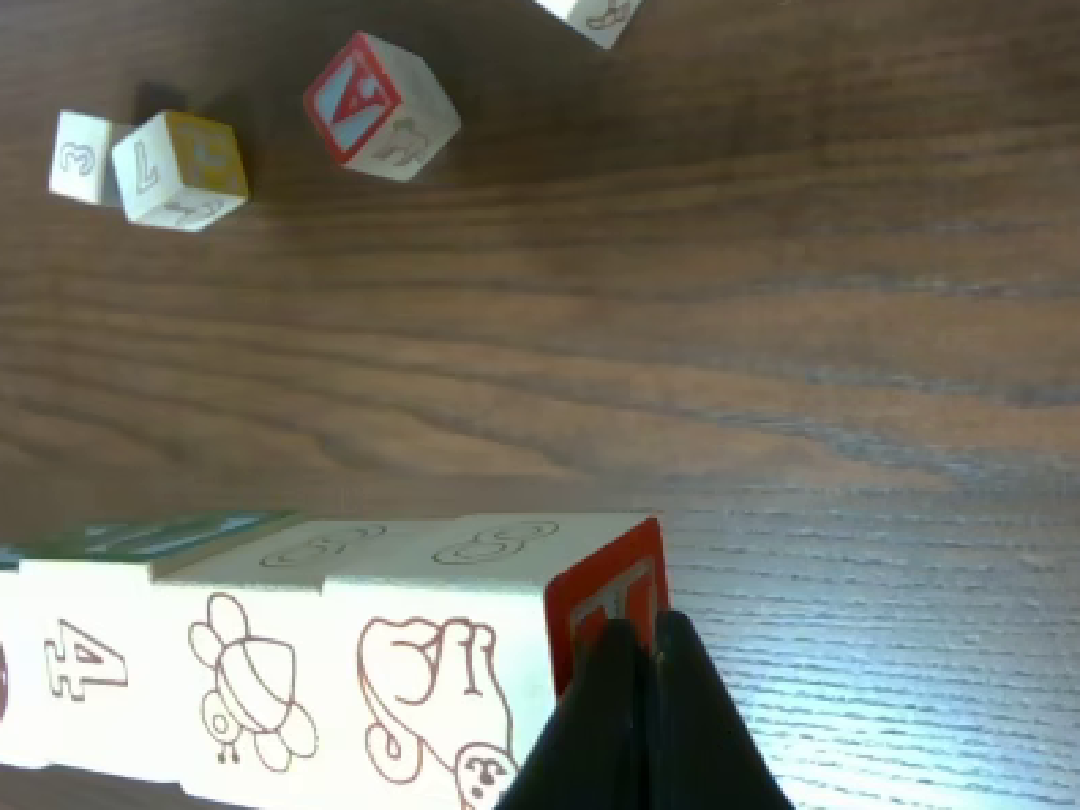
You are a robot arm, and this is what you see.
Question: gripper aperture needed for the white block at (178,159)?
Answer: 42 mm.

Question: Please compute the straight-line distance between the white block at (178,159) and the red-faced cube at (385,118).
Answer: 91 mm.

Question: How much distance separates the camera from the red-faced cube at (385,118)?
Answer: 259 mm.

